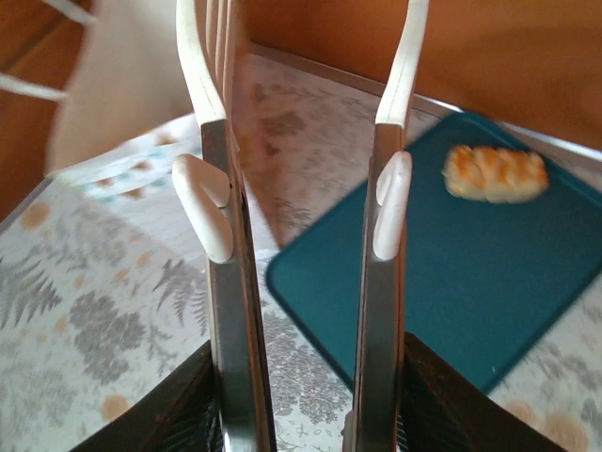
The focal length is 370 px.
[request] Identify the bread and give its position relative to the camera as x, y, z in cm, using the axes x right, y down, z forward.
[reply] (21.6, -6.6, 43.4)
